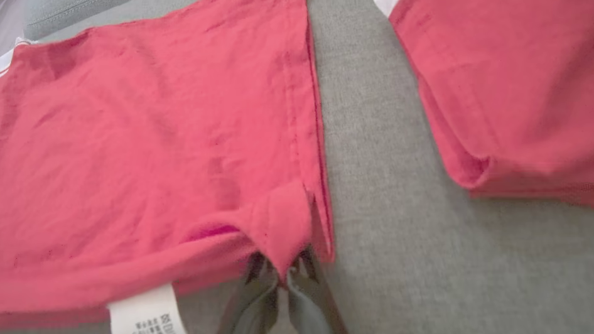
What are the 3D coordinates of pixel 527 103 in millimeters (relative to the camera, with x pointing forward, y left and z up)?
(133, -93, 25)

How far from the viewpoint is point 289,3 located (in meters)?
0.248

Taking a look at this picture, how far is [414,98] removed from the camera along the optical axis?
0.607 ft

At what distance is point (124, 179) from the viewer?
0.196 m

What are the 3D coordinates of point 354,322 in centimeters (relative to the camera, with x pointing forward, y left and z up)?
(13.7, -2.7, -7.2)

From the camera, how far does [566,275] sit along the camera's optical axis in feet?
0.421

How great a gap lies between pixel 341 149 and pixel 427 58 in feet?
0.210

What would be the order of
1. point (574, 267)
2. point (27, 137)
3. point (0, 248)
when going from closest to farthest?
point (574, 267) < point (0, 248) < point (27, 137)

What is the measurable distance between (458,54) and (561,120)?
0.183ft

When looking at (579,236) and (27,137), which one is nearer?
(579,236)

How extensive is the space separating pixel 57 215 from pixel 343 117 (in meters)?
0.197

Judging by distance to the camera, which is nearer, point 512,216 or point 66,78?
point 512,216

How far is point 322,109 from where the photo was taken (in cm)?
19.5

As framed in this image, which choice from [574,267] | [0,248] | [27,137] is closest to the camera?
[574,267]

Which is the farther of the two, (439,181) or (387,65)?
(387,65)

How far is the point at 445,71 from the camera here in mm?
160

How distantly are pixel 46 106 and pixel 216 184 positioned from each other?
0.194 m

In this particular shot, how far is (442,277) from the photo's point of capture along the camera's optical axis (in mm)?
138

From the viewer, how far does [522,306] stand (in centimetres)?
12.7

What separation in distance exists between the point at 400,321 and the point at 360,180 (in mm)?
72

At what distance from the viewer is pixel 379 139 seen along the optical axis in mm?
177

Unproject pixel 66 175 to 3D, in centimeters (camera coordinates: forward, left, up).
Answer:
(21.0, 16.4, -0.5)

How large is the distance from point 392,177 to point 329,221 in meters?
0.041
